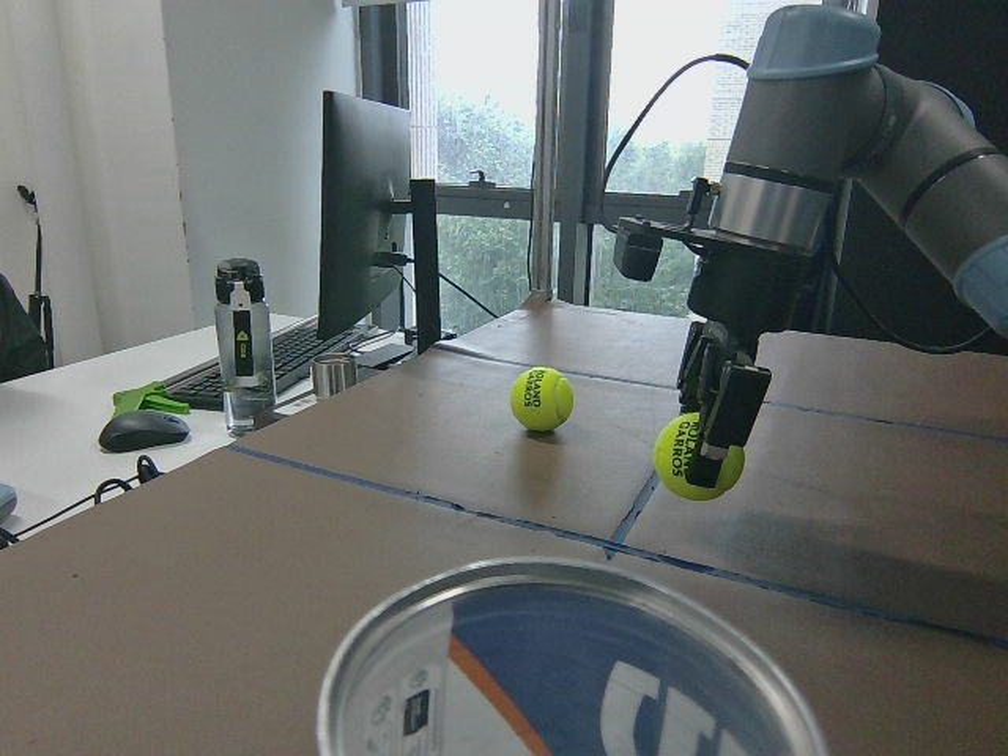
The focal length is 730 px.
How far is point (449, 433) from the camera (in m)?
0.785
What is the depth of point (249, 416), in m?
1.033
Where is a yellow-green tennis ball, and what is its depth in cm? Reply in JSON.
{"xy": [541, 392], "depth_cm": 77.1}
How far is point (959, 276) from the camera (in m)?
0.483
